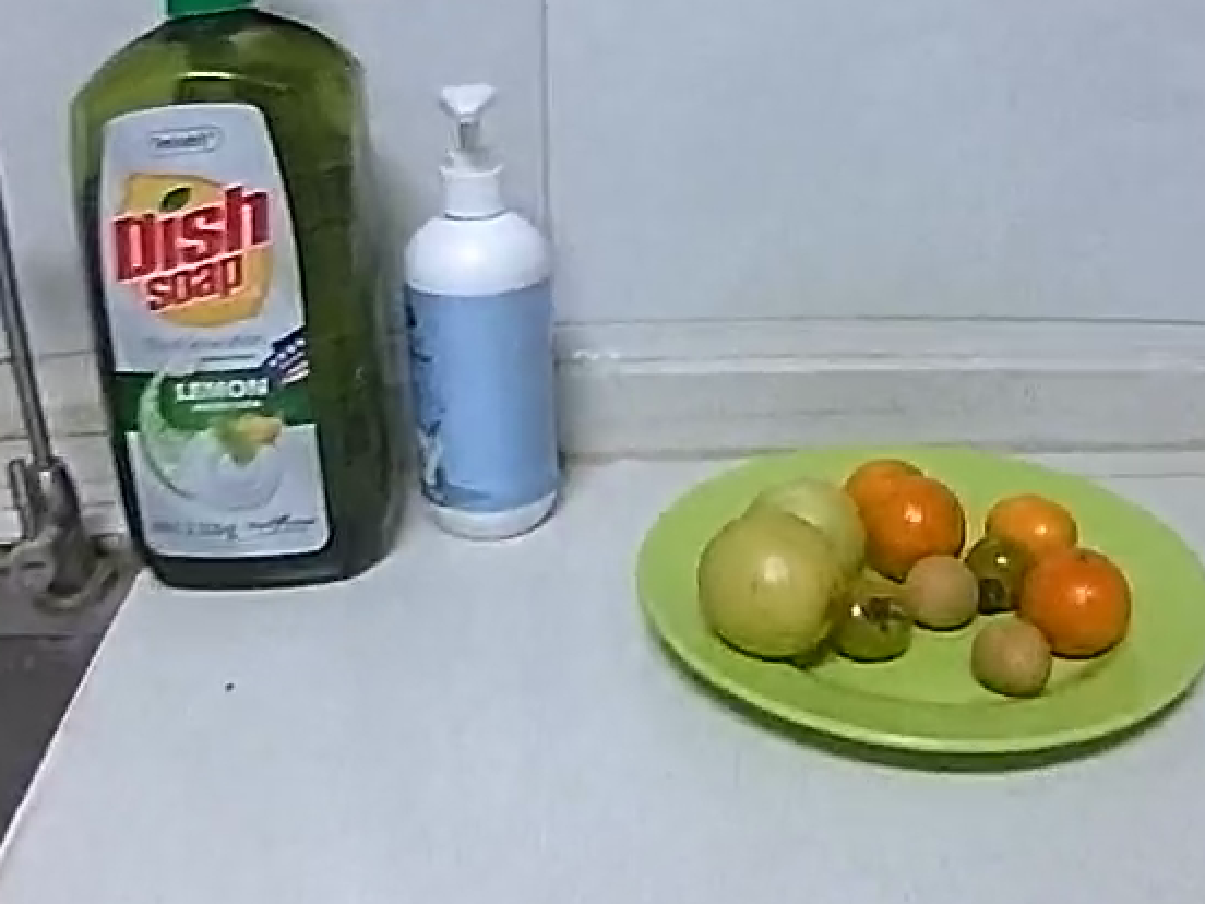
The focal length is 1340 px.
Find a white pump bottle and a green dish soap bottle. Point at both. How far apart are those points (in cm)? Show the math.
White pump bottle: pixel (485, 361), depth ≈ 51.7 cm
Green dish soap bottle: pixel (230, 317), depth ≈ 45.9 cm
Gap in the image plane ≈ 8.7 cm
Depth gap = 51.7 - 45.9 = 5.8 cm
Straight-line distance = √(gap in the image plane² + depth gap²) = √(8.7² + 5.8²) = 10.5 cm
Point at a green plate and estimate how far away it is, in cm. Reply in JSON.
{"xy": [1125, 699], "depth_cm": 44.2}
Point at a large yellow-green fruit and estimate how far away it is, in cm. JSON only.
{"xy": [769, 586], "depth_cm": 44.8}
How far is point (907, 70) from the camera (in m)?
0.569
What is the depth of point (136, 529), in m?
0.506
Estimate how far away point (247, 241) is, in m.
0.448
